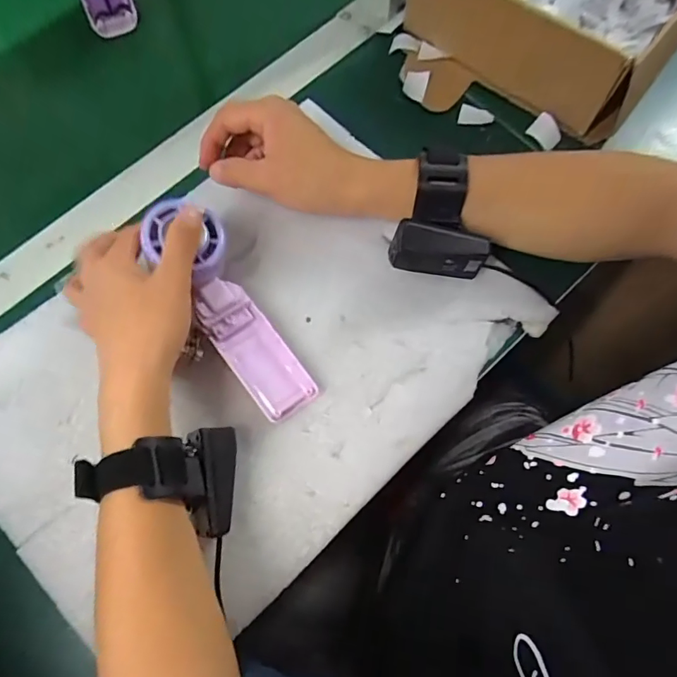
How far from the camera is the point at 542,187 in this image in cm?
36.7

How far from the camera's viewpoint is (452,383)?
1.166 feet

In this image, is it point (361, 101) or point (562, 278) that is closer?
point (562, 278)

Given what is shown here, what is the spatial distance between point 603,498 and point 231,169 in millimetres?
331

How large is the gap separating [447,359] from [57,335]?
0.976 ft

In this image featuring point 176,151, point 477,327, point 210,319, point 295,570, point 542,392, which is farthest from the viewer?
point 542,392

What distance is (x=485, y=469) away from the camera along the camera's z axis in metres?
0.330

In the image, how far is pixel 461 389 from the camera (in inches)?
13.95

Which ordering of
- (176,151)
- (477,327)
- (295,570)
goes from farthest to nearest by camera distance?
(176,151) → (477,327) → (295,570)

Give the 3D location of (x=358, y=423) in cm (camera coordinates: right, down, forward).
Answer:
(1.4, 6.5, 33.9)

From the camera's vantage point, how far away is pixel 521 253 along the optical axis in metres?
0.398

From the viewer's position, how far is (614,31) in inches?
19.58

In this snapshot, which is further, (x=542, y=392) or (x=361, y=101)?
(x=542, y=392)

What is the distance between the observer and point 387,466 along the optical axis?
0.331 meters

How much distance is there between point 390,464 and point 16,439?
0.270m

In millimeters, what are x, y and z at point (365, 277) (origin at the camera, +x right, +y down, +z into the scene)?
(21, -44, 394)

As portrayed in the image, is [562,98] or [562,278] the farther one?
[562,98]

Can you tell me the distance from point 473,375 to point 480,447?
17.2 centimetres

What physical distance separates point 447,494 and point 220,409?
180 millimetres

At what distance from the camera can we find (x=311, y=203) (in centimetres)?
37.9

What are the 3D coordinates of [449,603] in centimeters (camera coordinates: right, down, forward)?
(7.2, 17.5, 28.7)

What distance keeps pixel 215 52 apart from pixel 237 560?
74.3 cm

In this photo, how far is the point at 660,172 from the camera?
357 mm
